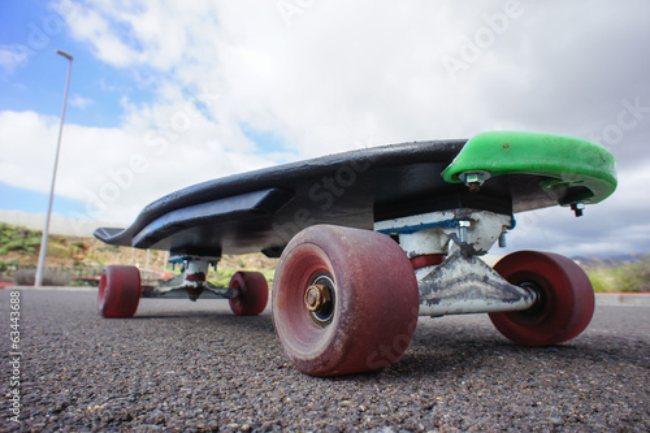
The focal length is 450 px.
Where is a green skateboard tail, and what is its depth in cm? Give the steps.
Position in the image: (540, 161)
Edges: (460, 151), (615, 173)
Size in pixels = √((615 - 460)² + (173 - 151)²) = 157 px
Actual size ≈ 8.4 cm
Depth = focal length · actual size / size in pixels = 450 · 8.4 / 157 = 24.1 cm
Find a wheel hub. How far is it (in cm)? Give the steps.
Position in the image: (320, 299)
Edges: (320, 324), (321, 275)
Size in pixels = √((321 - 320)² + (324 - 275)²) = 49 px
Actual size ≈ 2.5 cm
Depth = focal length · actual size / size in pixels = 450 · 2.5 / 49 = 23.0 cm
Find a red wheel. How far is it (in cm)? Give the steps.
Position in the image: (343, 301)
Edges: (330, 225), (356, 372)
Size in pixels = √((356 - 330)² + (372 - 225)²) = 149 px
Actual size ≈ 7.0 cm
Depth = focal length · actual size / size in pixels = 450 · 7.0 / 149 = 21.1 cm
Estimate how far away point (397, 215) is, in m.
0.329
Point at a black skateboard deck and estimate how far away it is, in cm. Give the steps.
Position in the image: (364, 191)
Edges: (95, 230), (610, 156)
Size in pixels = √((610 - 95)² + (230 - 156)²) = 520 px
Actual size ≈ 36.2 cm
Depth = focal length · actual size / size in pixels = 450 · 36.2 / 520 = 31.3 cm
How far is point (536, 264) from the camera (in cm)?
32.4
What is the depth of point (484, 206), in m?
0.302
